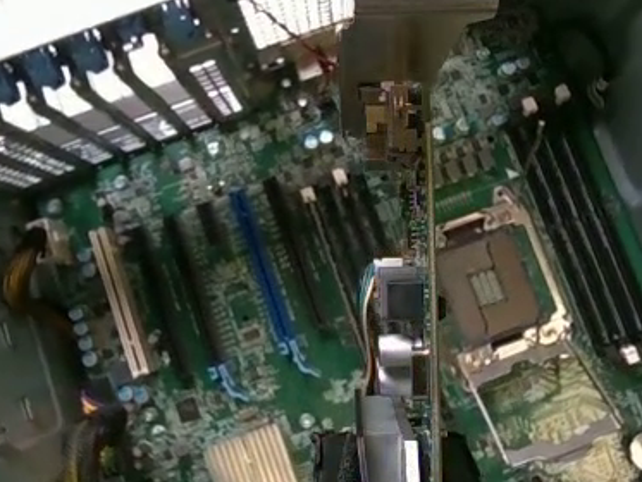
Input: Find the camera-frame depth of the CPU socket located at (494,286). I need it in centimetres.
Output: 38.5 centimetres
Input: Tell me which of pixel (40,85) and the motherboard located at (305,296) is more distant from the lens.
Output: The motherboard located at (305,296)
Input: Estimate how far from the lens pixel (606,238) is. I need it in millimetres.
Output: 382 millimetres
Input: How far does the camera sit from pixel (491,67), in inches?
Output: 15.6 inches
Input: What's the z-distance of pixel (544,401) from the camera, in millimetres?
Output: 379 millimetres
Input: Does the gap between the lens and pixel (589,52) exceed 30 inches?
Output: No
